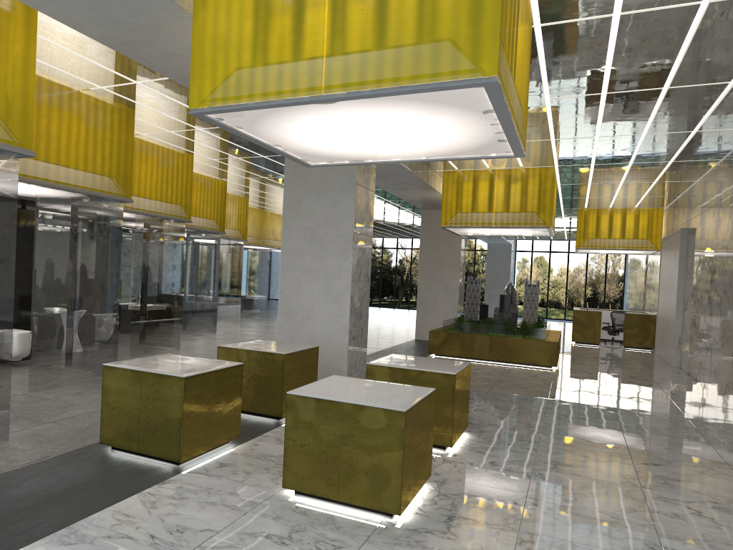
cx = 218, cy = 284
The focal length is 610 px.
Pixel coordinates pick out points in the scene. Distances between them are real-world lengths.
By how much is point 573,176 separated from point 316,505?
1702cm

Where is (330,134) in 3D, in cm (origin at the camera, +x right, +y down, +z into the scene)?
(137, -181, 740)

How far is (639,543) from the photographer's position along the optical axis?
5918 millimetres

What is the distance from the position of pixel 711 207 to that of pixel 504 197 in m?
5.16

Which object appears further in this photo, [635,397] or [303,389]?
[635,397]

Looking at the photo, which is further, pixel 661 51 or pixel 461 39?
pixel 661 51

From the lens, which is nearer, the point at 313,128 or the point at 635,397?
the point at 313,128

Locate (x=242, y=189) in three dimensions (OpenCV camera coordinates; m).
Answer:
(1.03, -3.98, 25.63)

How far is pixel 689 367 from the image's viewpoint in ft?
60.2

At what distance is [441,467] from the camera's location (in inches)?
316

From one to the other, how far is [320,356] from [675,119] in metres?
8.52

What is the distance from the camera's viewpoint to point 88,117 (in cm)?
1224

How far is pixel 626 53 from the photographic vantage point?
892cm

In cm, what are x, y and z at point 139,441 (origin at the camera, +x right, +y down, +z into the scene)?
(-99, 198, 769)

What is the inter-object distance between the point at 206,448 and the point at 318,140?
13.8 feet

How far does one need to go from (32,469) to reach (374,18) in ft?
20.0

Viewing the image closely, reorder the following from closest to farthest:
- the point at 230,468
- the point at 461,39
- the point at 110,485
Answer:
the point at 461,39, the point at 110,485, the point at 230,468

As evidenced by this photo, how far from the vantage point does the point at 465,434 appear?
9.85 meters

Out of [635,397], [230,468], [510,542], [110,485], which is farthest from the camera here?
[635,397]

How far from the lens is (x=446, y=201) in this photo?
752 inches

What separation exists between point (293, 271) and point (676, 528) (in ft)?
26.4

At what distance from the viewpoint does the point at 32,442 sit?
8240 millimetres

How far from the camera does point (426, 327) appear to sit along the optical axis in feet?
82.3
